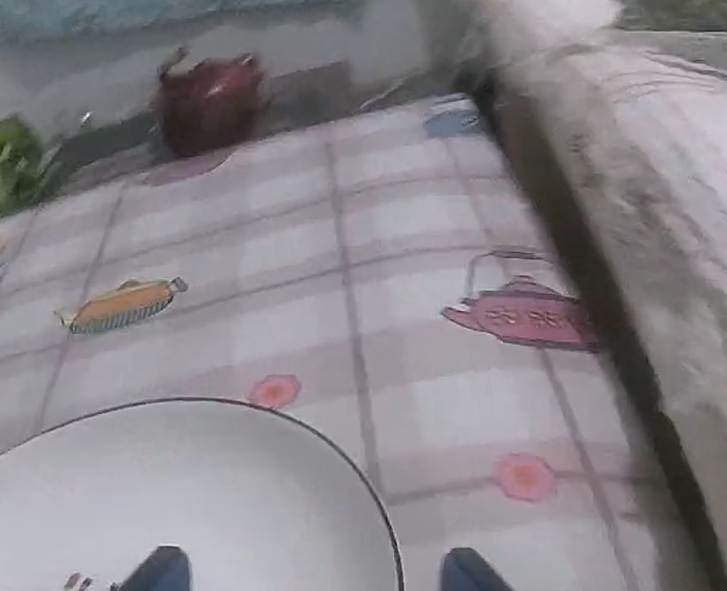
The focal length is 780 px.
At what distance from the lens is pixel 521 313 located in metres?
0.326

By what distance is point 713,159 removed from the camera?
0.279 metres

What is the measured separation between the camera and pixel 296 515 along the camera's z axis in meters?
0.225

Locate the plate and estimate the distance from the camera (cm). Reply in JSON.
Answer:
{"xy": [143, 508], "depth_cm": 25.0}

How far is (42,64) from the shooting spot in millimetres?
2063

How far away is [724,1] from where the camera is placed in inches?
14.33

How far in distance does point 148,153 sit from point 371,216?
1.405ft

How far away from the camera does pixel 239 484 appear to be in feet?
0.793

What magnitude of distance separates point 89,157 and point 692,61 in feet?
2.124

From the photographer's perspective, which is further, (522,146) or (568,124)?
(522,146)

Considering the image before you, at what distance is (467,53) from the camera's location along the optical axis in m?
0.627

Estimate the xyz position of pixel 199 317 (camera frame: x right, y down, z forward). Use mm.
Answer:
(-77, 10, 368)

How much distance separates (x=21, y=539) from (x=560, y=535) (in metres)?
0.179

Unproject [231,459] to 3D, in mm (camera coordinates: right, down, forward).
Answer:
(-42, 52, 247)

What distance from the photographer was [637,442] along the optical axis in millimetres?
266

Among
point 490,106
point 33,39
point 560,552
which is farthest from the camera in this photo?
point 33,39

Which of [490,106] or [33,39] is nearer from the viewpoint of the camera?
[490,106]

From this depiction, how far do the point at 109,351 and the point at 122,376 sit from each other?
2.7 cm
